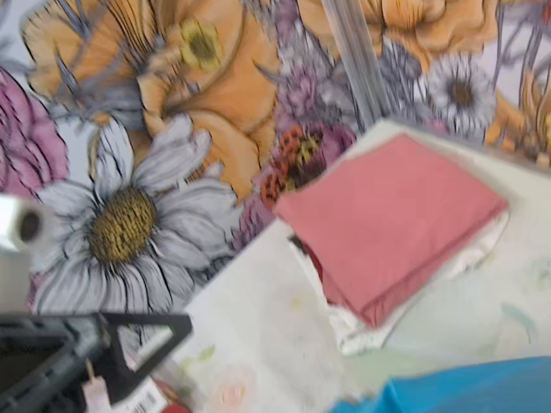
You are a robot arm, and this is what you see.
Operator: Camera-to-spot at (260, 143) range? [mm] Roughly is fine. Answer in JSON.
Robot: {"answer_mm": 727}
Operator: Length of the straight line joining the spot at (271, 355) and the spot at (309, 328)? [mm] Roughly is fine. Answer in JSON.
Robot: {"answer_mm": 55}
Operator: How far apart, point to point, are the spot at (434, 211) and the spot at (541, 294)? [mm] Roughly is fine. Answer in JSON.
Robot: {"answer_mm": 151}
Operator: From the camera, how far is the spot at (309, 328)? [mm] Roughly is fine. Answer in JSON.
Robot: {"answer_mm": 543}
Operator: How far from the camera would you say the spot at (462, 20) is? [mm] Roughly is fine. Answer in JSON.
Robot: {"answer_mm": 555}
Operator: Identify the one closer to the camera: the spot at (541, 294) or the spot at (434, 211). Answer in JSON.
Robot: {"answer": "spot at (541, 294)"}
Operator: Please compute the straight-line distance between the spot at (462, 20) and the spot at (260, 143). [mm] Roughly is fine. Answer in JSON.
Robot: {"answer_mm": 347}
